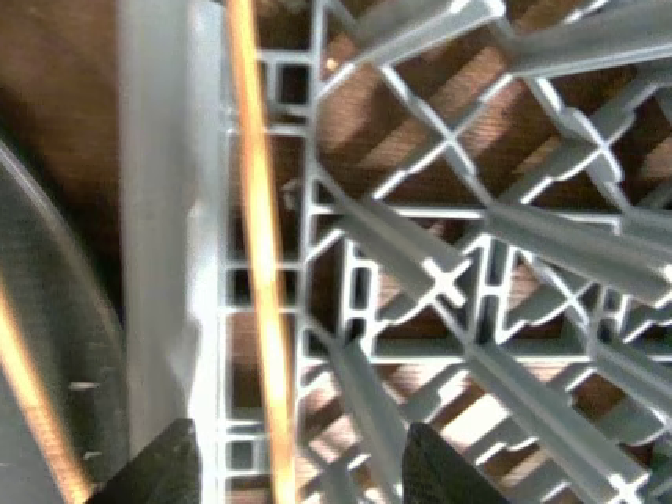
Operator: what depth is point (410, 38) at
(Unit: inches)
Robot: 6.2 inches from the camera.
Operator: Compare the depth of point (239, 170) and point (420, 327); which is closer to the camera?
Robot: Point (239, 170) is closer.
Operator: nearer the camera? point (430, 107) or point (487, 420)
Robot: Point (430, 107), it seems.
